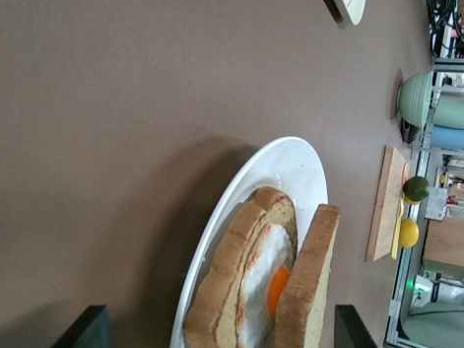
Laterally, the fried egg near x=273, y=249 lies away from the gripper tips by 0.028 meters to the right.
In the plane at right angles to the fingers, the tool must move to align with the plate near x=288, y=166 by 0.041 meters to the right and 0.052 meters up.
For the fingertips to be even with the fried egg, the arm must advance 0.095 meters.
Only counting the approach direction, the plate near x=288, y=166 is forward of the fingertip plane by 0.131 meters.
